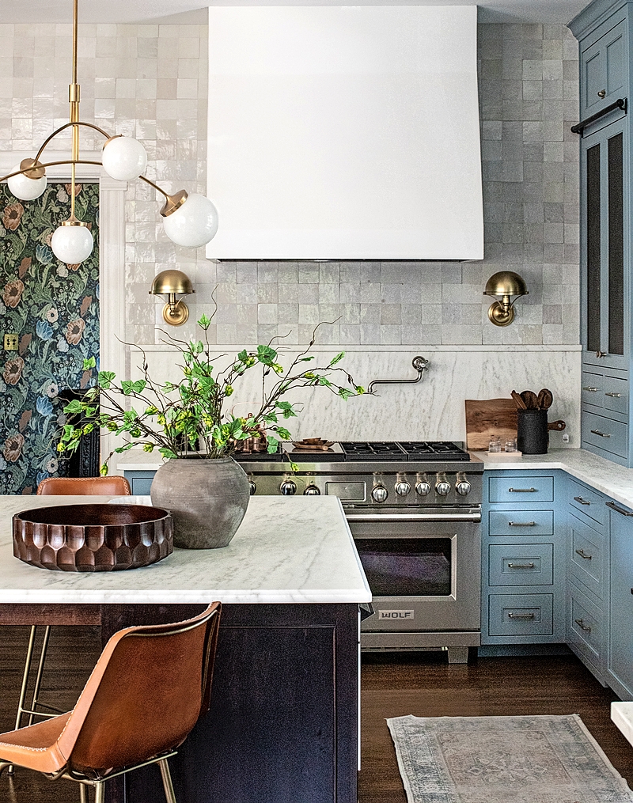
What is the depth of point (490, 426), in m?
4.914
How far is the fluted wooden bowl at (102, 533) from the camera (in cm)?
228.5
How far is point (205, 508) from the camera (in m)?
2.527
